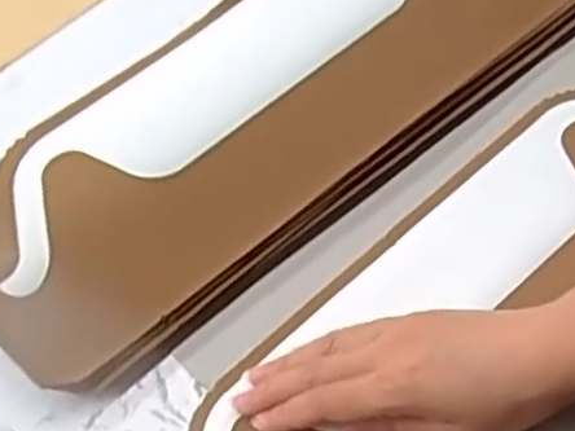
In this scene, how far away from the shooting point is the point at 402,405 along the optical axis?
398 millimetres

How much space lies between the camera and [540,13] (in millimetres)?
542

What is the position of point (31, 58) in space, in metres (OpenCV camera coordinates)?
(-0.159, -0.096, 0.617)

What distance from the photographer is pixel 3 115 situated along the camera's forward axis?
597mm

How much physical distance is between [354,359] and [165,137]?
0.584 ft

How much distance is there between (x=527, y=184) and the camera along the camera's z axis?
1.616 ft

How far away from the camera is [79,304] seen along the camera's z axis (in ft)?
1.626

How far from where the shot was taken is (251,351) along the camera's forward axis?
1.572 ft

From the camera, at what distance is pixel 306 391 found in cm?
43.4

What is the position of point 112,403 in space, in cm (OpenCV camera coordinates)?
(-9.4, 10.5, 48.9)

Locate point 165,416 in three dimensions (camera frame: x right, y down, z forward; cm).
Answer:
(-6.5, 11.0, 47.9)

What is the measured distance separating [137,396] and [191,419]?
0.035 metres

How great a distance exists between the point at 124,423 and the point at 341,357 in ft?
0.431

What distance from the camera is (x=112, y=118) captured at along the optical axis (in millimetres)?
530

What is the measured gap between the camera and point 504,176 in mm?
499

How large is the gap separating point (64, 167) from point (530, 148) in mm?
265
